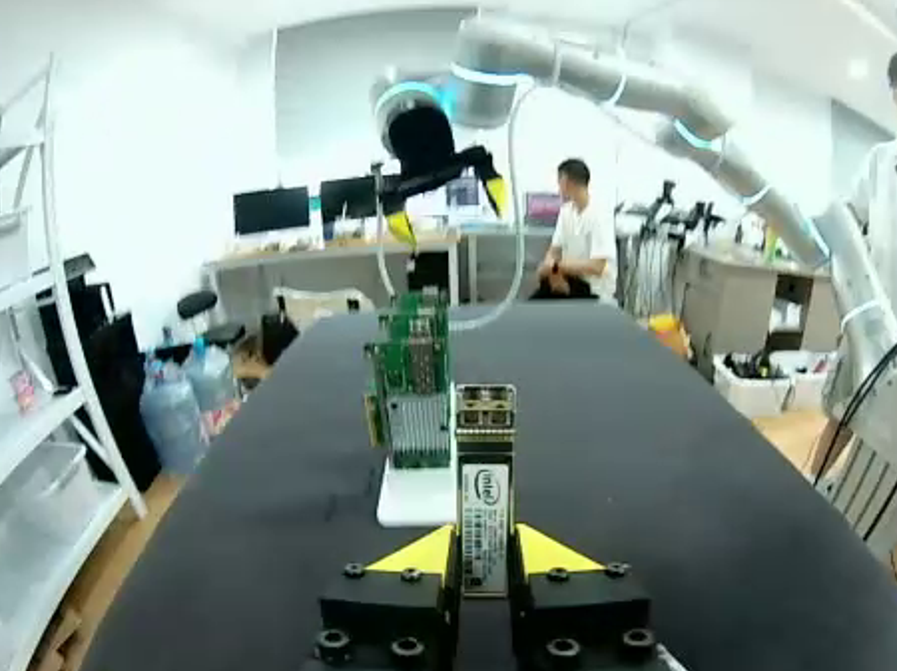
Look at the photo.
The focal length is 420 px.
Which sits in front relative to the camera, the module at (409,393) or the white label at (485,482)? The white label
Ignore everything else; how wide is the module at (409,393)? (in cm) Roughly 6.2 cm
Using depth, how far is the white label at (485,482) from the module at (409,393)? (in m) Roughly 0.226 m
